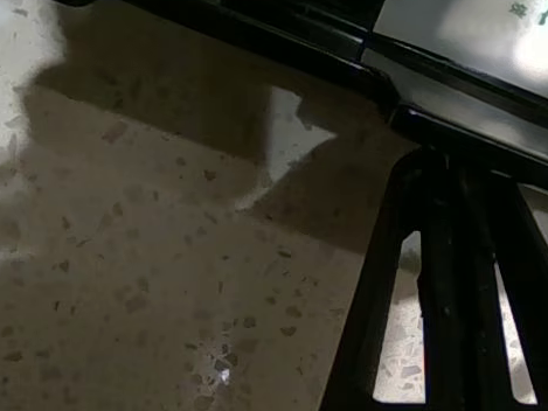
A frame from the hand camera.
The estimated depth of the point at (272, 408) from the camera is one hundred ninety-one millimetres.
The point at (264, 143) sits one hundred sixty-six millimetres from the camera.
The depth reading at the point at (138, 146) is one hundred sixty-seven millimetres.
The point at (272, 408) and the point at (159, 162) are sixty-eight millimetres apart.
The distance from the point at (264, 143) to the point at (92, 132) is thirty-six millimetres.
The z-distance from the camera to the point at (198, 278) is one hundred seventy-eight millimetres.
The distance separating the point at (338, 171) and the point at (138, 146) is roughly forty-three millimetres.
